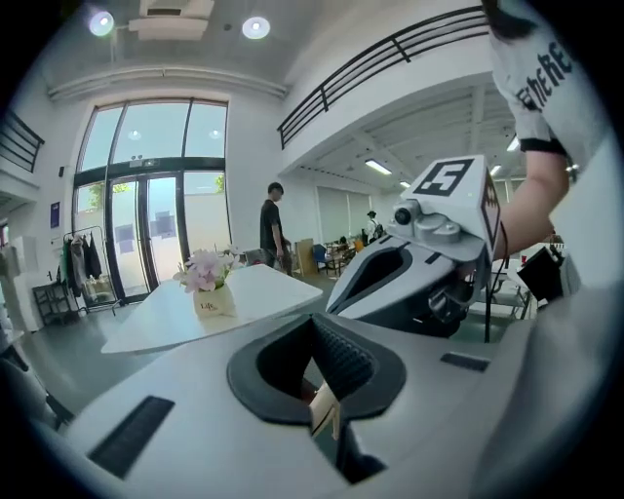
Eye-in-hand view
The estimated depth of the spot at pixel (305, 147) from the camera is 2.46m.
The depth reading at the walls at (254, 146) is 2.88m.
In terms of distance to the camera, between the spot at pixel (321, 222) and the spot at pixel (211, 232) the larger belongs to the spot at pixel (321, 222).
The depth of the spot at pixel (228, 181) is 2.64m.
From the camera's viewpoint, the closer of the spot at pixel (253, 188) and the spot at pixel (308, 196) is the spot at pixel (253, 188).
